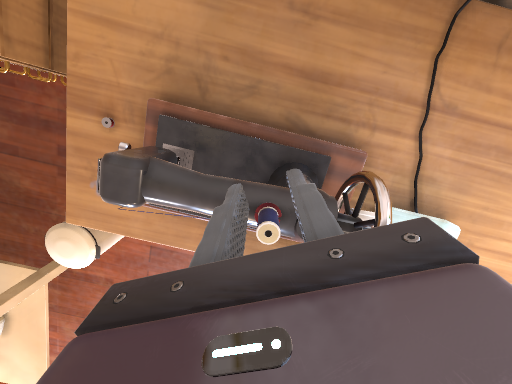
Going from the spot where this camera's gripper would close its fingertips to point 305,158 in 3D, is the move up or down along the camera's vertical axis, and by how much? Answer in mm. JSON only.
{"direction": "up", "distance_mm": 62}

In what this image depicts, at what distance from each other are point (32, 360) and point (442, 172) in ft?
7.376

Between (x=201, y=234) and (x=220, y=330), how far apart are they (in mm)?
510

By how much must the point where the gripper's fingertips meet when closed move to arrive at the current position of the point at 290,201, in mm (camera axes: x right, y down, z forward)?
(32, 13, 84)

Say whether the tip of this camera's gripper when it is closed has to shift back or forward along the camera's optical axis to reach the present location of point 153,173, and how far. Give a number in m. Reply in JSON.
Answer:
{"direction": "forward", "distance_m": 0.077}

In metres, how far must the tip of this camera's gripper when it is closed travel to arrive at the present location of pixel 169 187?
0.133

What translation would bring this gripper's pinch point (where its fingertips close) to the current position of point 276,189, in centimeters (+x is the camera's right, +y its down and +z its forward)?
(1.6, -0.2, 9.3)

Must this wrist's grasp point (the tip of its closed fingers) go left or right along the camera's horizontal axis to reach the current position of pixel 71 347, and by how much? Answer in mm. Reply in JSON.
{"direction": "left", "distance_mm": 59}

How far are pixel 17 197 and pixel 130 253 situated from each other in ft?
2.539

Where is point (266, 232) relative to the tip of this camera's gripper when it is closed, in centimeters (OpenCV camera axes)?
(0.2, 4.3, 4.5)

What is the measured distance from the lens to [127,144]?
0.312 m

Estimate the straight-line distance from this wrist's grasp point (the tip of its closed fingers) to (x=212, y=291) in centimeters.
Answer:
12.5

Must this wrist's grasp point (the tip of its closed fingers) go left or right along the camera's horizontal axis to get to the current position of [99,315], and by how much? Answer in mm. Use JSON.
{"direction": "left", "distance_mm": 58}

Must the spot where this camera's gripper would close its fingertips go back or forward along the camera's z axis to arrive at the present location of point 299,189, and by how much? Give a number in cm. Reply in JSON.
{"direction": "back", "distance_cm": 4.8}

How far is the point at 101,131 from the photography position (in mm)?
483

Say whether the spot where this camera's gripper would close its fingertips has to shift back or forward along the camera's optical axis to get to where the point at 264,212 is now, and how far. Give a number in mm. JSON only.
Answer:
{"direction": "forward", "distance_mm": 61}

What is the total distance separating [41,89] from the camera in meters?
1.256

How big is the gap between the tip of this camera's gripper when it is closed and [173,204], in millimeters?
139

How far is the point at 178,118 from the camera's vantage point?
1.384ft

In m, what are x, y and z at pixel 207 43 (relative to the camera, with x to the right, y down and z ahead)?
(-0.093, -0.285, 0.433)
